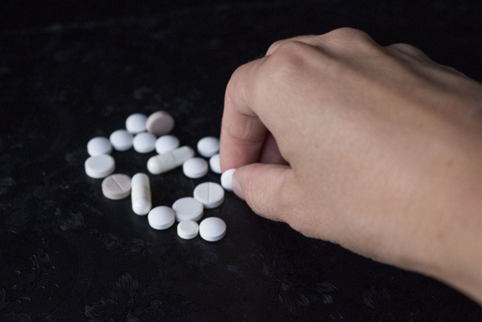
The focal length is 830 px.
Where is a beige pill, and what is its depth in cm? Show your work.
Position in the image: (116, 186)
Endpoints: (102, 191), (130, 182)
Size in pixels = √((130 - 102)² + (191 - 182)²) = 29 px
Physical size ≈ 1.2 cm
Distance = focal length · physical size / size in pixels = 830 · 1.2 / 29 = 34.3 cm
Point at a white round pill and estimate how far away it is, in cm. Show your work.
Position in the image: (209, 194)
Endpoints: (194, 190), (223, 199)
Size in pixels = √((223 - 194)² + (199 - 190)²) = 30 px
Physical size ≈ 1.2 cm
Distance = focal length · physical size / size in pixels = 830 · 1.2 / 30 = 33.2 cm
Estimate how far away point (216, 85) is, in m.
0.39
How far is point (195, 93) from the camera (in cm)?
38.9
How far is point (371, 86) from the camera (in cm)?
25.9
